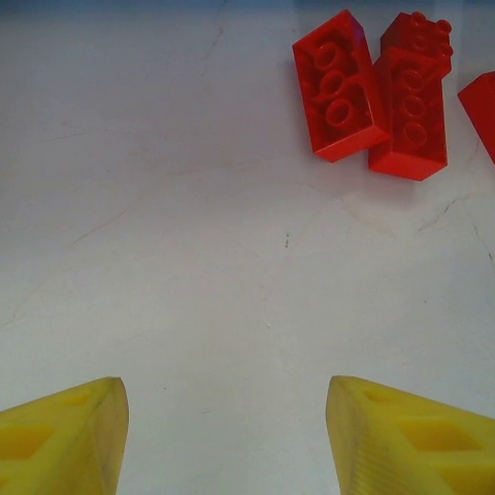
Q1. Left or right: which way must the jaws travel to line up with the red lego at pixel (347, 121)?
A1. right

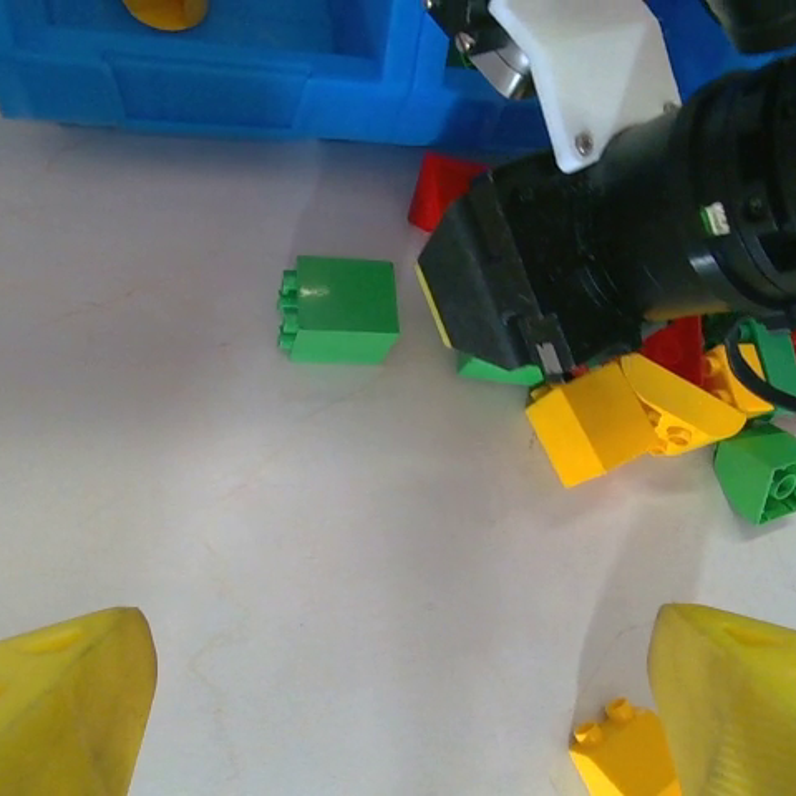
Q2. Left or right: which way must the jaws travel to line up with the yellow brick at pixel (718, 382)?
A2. right

